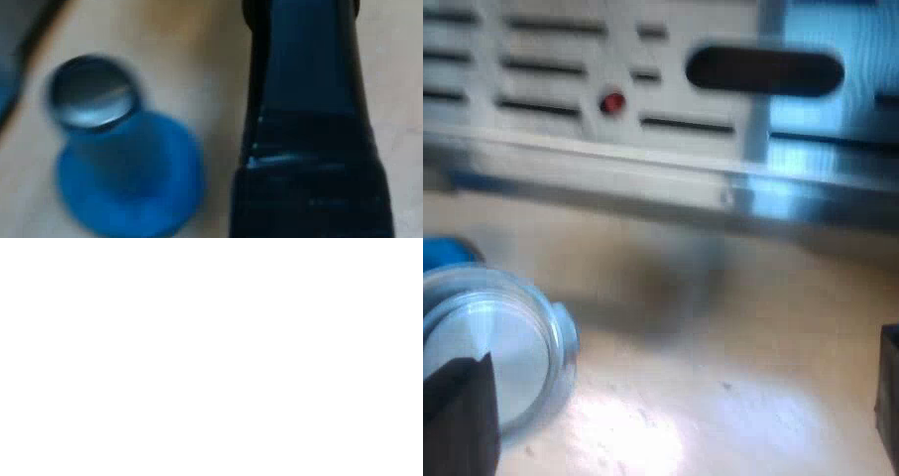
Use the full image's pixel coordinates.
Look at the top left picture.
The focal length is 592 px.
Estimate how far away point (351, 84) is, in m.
0.108
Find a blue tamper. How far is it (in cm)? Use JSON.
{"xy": [130, 176], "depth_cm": 18.2}
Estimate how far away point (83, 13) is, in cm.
23.8
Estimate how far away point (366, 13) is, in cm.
25.2
